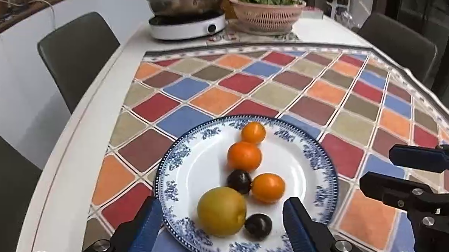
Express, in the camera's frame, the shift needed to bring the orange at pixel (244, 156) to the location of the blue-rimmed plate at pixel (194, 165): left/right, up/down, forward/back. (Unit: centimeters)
Left 6.1cm; down 1.3cm; forward 3.0cm
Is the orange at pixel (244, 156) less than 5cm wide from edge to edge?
Yes
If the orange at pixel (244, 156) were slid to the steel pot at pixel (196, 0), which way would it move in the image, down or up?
Up
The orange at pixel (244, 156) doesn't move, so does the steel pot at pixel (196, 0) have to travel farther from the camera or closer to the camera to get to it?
Closer
